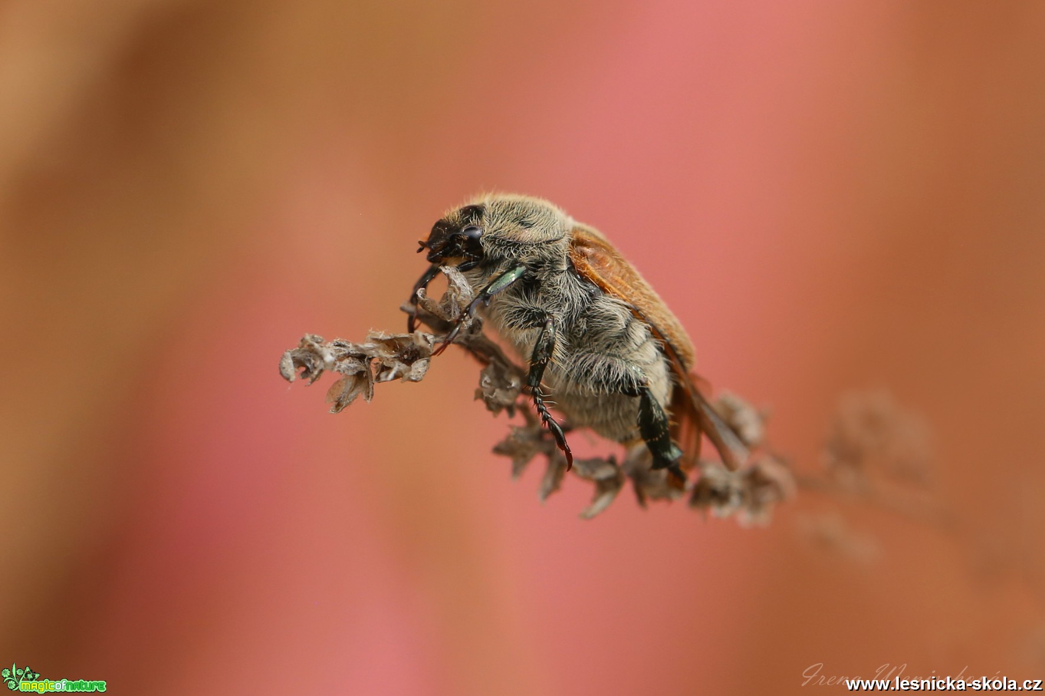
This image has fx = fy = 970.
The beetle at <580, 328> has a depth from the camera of 3cm.
